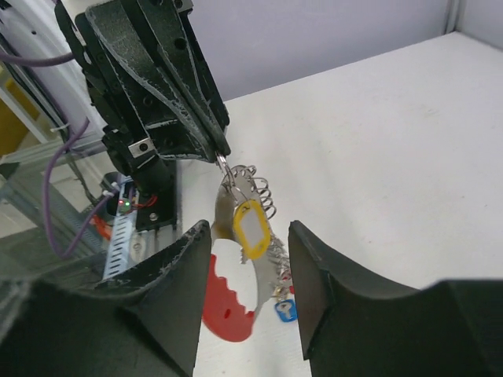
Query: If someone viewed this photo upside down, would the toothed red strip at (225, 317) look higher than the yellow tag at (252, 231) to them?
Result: yes
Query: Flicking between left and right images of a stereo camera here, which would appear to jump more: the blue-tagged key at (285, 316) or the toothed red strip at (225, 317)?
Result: the toothed red strip
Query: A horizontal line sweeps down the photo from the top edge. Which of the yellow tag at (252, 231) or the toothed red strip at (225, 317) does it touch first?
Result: the yellow tag
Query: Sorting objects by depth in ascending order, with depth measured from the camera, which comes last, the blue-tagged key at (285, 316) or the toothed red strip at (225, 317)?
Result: the blue-tagged key
